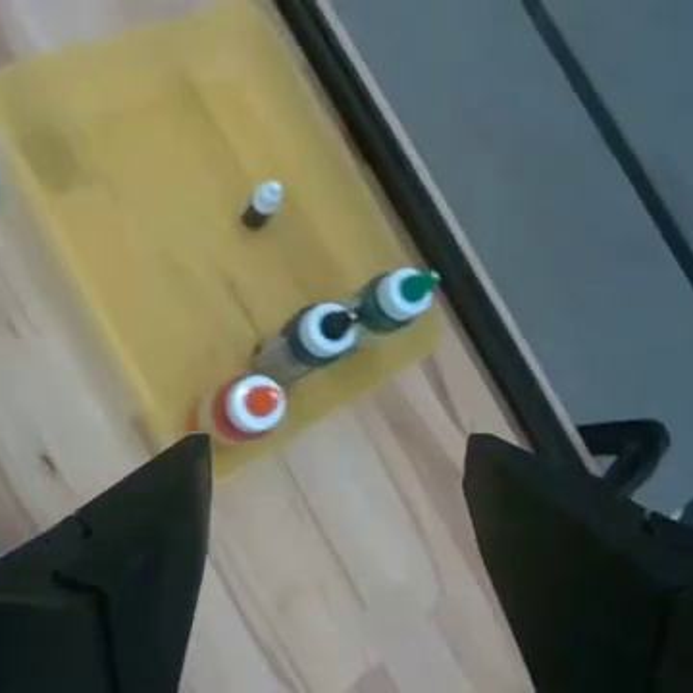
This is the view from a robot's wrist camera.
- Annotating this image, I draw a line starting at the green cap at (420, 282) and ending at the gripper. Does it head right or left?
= left
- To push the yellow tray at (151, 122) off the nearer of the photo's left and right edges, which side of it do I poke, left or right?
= right
